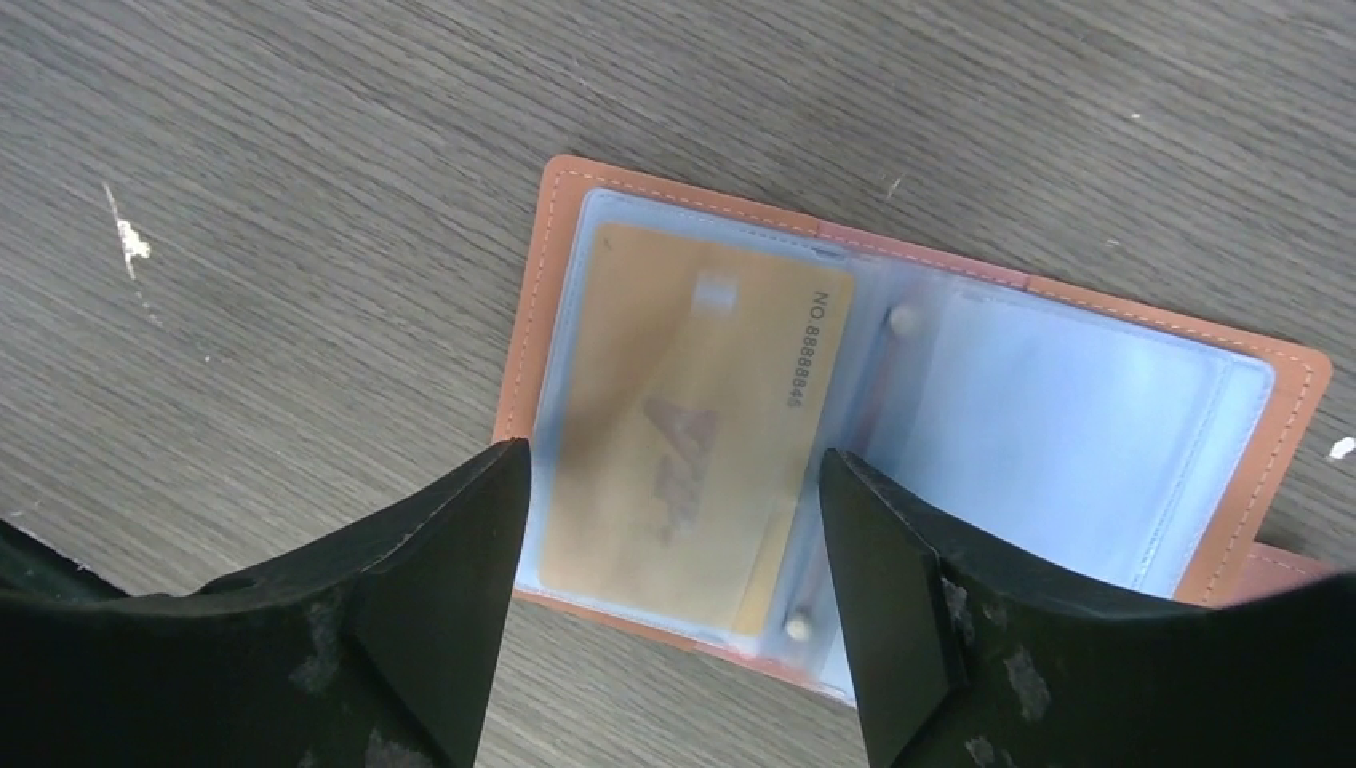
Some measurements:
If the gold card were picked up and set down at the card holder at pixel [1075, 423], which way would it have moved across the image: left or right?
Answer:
right
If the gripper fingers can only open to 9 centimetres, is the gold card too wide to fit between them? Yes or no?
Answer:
no
